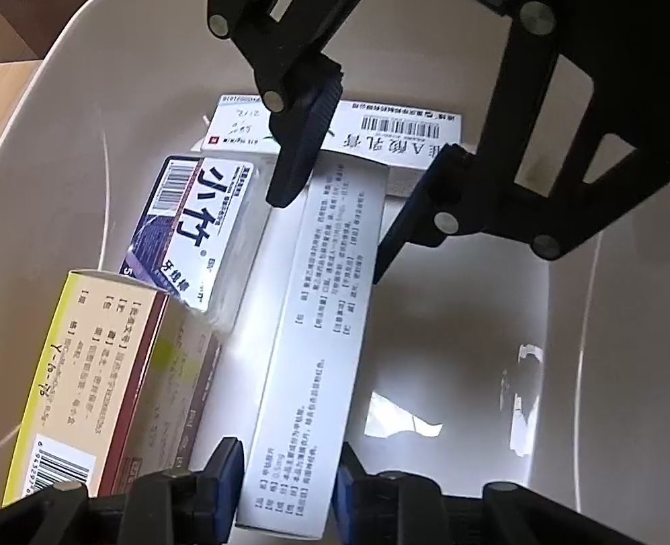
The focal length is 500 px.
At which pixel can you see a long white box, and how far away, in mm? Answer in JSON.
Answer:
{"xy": [320, 341], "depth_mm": 140}

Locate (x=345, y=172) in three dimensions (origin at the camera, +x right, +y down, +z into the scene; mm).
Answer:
(4, -32, 161)

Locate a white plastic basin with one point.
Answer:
(636, 314)

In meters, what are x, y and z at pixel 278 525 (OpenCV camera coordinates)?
(-0.014, 0.066, 0.119)

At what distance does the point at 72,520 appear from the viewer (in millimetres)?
75

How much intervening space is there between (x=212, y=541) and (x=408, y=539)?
4.6 cm

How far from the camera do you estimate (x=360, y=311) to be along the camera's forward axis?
14.4 centimetres

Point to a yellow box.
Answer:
[99, 381]

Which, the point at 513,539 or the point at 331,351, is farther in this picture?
the point at 331,351

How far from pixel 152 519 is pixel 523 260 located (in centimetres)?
20.1

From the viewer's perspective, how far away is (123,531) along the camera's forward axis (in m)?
0.07

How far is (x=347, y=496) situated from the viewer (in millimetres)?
108

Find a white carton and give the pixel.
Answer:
[394,132]

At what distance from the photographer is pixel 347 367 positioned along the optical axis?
13.7 cm

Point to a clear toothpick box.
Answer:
[199, 240]

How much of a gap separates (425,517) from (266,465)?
5.6 centimetres

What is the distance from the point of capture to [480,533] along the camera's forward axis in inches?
3.45

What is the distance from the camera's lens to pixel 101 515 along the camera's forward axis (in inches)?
3.42

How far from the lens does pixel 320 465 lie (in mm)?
126

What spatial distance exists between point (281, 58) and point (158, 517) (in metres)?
0.11
